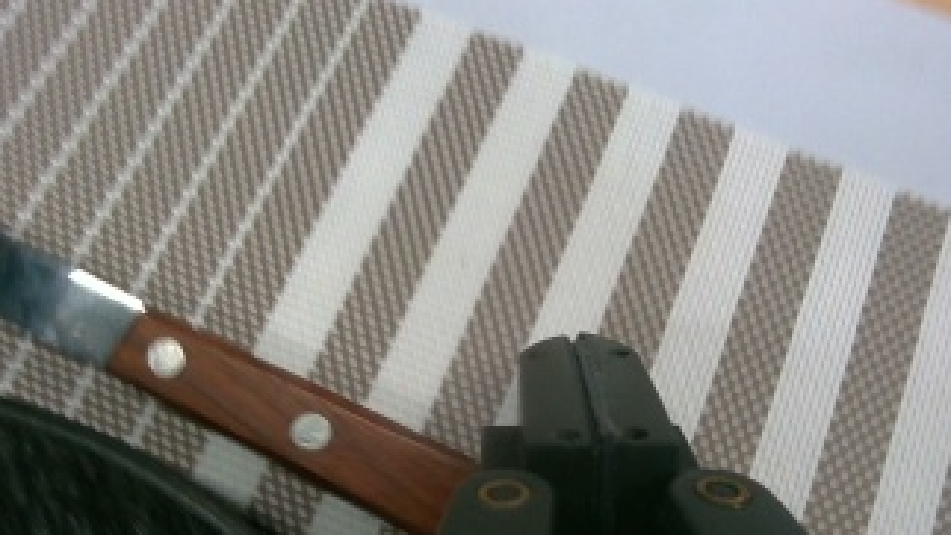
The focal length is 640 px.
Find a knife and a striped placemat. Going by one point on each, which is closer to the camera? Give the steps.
Knife: pixel (338, 444), depth ~ 10.1 cm
Striped placemat: pixel (358, 181), depth ~ 12.3 cm
Comparison: 10.1 < 12.3
Answer: knife
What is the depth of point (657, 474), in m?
0.08
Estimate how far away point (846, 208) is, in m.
0.12
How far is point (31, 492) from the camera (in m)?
0.09
